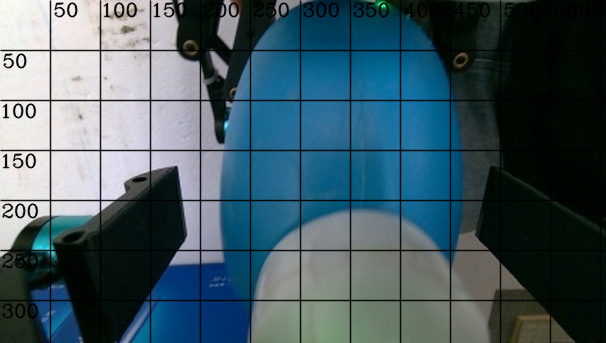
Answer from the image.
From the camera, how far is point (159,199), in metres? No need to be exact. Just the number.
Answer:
0.08
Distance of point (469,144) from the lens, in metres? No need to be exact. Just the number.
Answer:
0.36
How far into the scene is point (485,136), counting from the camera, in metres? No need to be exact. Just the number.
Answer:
0.35
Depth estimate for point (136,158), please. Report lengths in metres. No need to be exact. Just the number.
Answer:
0.28
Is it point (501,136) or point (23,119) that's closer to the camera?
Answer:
point (23,119)
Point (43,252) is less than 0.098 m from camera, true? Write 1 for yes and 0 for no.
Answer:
1
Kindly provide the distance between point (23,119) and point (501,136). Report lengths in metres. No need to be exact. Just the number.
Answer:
0.47
